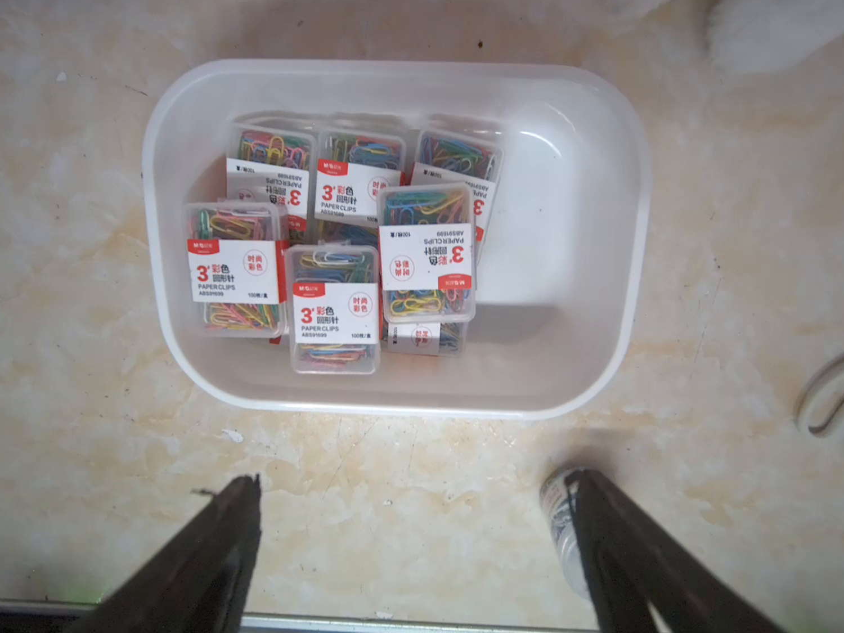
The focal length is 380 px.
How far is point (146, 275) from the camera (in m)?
0.26
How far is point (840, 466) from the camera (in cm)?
27.9
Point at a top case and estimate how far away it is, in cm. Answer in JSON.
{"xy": [428, 250], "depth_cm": 20.3}
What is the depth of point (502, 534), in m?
0.30
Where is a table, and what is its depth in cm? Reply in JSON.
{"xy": [45, 425], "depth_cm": 29.0}
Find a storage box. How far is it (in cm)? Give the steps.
Pixel: (623, 232)
Endpoints: (147, 229), (645, 245)
Size in pixels = √((645 - 147)² + (245 - 229)²) = 498 px
Actual size ≈ 25.1 cm
Distance from the camera = focal length × actual size / size in pixels = 380 × 25.1 / 498 = 19.2 cm
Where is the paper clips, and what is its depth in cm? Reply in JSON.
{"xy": [335, 308], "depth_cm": 20.8}
